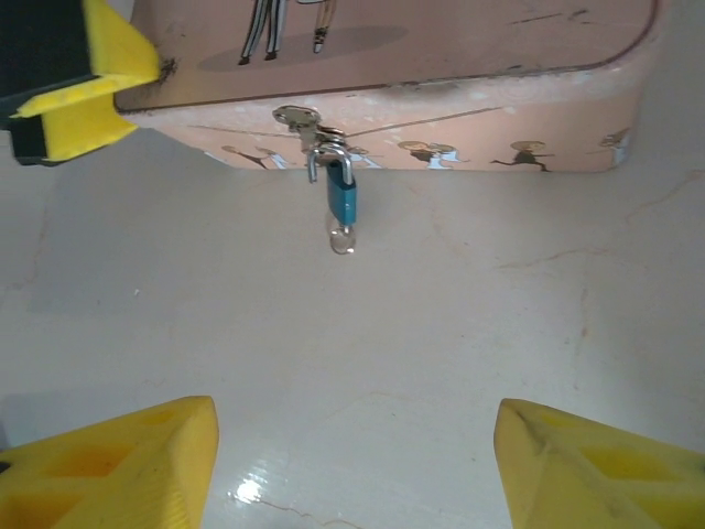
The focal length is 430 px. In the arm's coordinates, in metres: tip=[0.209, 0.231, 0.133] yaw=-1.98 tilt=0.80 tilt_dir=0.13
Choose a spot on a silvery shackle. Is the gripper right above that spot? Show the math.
Silvery shackle: pixel (347, 170)
Where the gripper would land: (479, 383)
Gap right in the image: about -0.048 m
Gap up in the image: about 0.099 m
Image right, in the arm's axes = (cos(yaw), sin(yaw)) = (cos(-1.98), sin(-1.98)) = (-0.398, -0.917)
Image up, in the arm's axes = (-sin(yaw), cos(yaw)) = (0.917, -0.398)
Move = gap right * image right + gap up * image up = -0.048 * (-0.398, -0.917) + 0.099 * (0.917, -0.398) = (0.110, 0.005) m
Target = tip + move = (0.209, 0.231) + (0.110, 0.005) = (0.319, 0.236) m
Distance to move = sqrt(0.110^2 + 0.005^2) = 0.110 m
Lined up (within 0.02 m)? 0.110 >= 0.02, so no
